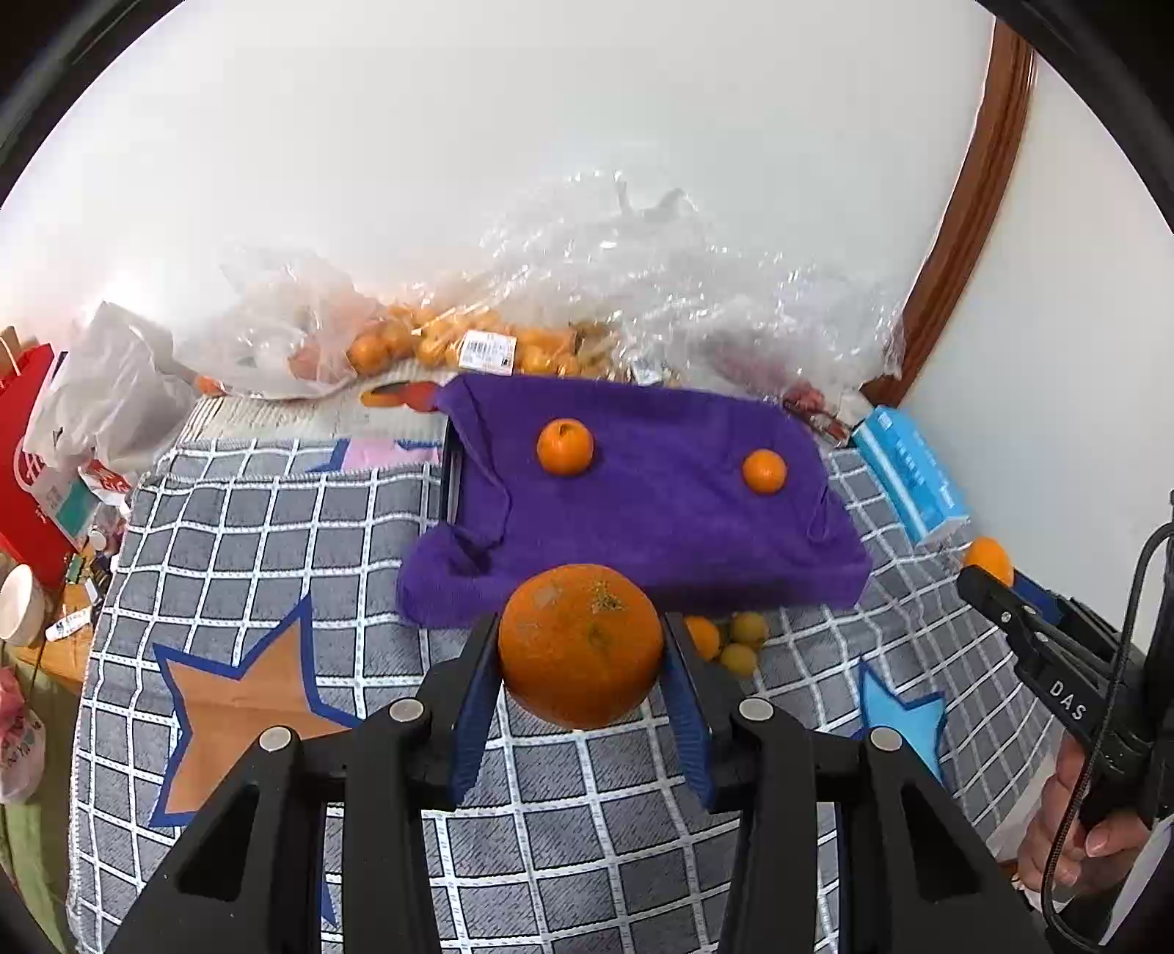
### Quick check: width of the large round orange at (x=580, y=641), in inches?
around 1.5 inches

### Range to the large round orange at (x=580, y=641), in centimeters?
around 9.6 centimeters

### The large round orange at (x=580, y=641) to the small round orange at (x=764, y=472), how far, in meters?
around 0.324 meters

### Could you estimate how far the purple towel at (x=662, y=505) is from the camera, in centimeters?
around 35.0 centimeters

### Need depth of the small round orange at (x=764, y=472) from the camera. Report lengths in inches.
around 14.6 inches

